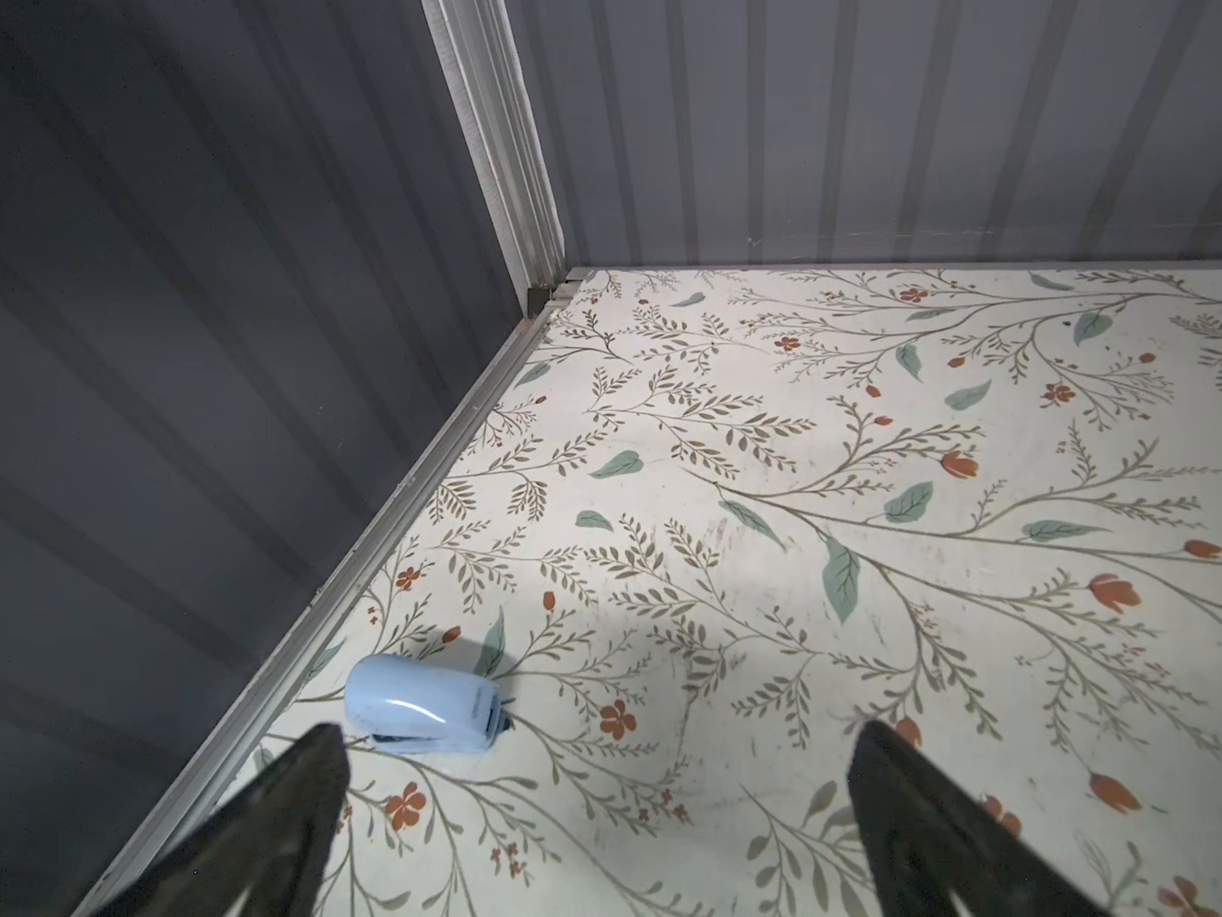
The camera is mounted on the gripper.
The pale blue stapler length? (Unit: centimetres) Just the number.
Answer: 6.8
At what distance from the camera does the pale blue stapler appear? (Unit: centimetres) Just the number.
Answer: 19.9
